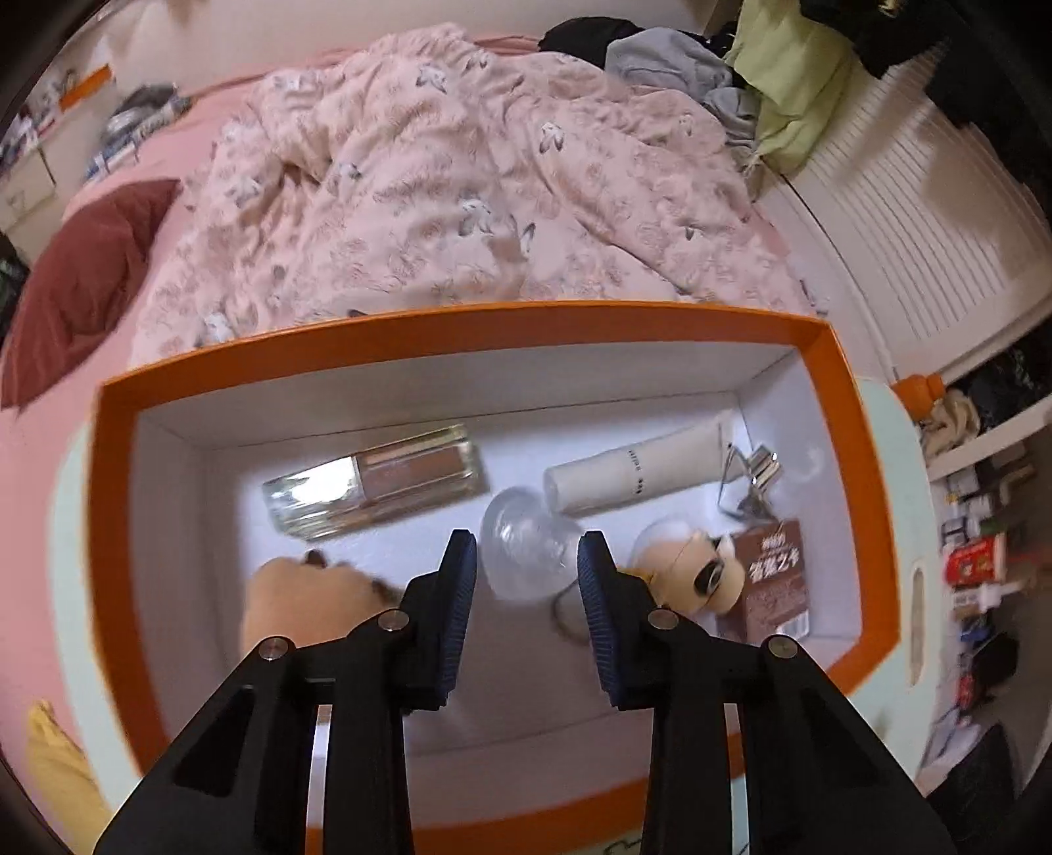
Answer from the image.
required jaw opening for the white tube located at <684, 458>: 0.8 inches
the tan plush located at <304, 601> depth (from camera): 3.9 inches
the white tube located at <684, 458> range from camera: 5.9 inches
